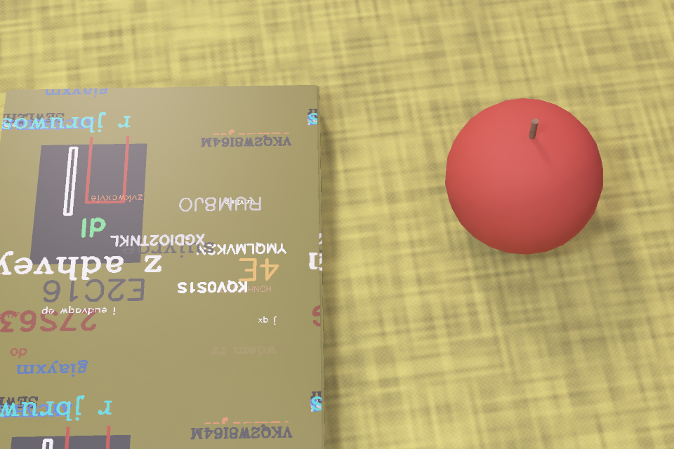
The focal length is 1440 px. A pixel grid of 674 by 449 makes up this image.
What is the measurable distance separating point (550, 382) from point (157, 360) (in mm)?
148

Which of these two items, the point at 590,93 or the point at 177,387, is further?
the point at 590,93

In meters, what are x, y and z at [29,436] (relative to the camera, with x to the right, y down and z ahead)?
(-0.110, 0.076, 0.515)

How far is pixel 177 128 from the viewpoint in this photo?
58.1 cm

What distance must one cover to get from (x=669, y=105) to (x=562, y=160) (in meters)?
0.10

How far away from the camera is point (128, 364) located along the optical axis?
52.9cm

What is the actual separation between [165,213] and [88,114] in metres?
0.06

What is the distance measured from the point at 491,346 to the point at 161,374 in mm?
126

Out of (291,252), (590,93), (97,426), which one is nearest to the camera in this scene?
(97,426)

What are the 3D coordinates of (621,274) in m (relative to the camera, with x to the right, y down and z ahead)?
(0.113, 0.020, 0.570)

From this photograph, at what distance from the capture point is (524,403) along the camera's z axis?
0.54 metres

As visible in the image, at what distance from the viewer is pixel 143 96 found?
58.9 cm

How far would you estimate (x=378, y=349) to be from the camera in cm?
55.4

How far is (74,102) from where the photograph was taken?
588 millimetres

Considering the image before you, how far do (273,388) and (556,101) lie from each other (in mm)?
184

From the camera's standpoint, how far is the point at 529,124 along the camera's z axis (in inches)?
21.22

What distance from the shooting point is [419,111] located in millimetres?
610

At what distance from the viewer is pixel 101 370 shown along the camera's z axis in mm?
528

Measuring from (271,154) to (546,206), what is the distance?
11.4cm

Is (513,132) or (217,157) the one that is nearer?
(513,132)

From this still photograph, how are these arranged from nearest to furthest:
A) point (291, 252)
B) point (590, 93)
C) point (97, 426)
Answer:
point (97, 426), point (291, 252), point (590, 93)

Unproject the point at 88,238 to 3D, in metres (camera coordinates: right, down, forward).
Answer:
(-0.096, 0.005, 0.556)

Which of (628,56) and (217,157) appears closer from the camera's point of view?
(217,157)
